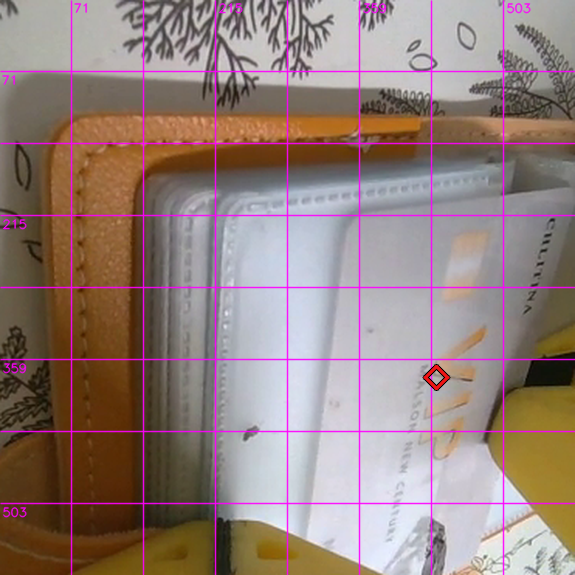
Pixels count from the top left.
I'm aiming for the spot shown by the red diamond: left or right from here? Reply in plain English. It's right for the spot shown by the red diamond.
